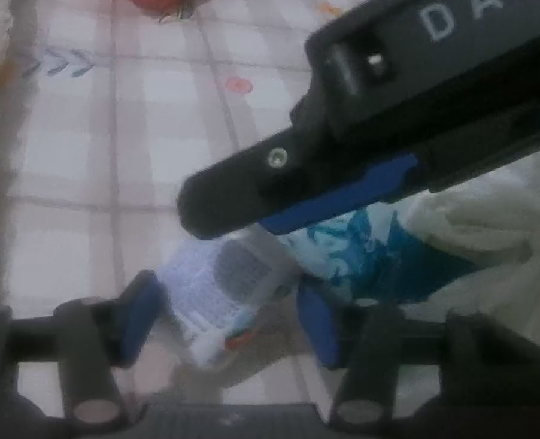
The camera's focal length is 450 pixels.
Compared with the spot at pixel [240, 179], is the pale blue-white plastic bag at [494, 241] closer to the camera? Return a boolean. False
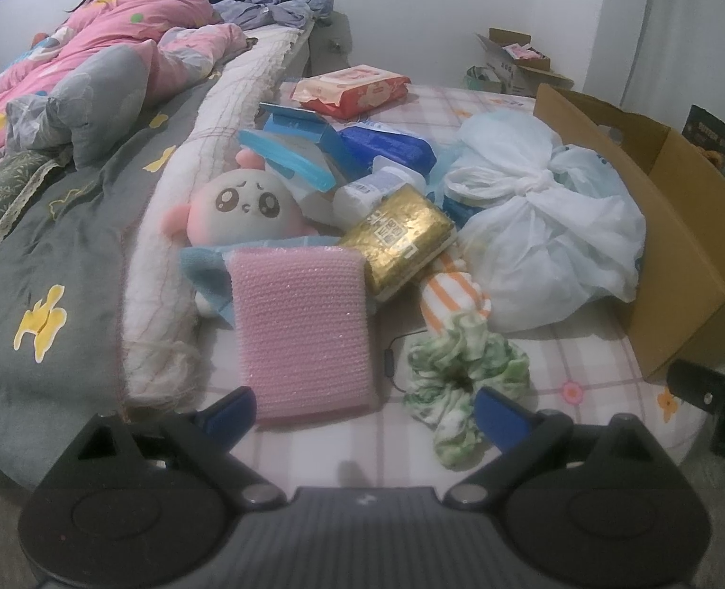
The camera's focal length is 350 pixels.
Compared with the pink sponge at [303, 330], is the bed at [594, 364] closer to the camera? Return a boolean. False
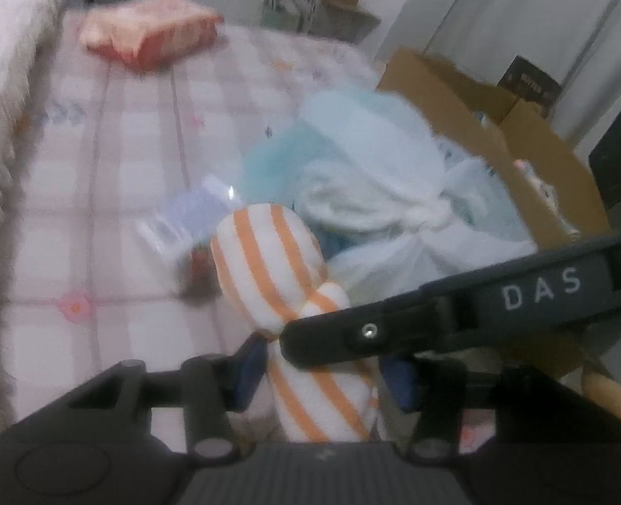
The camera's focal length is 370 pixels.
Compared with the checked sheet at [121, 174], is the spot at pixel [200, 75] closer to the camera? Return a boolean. False
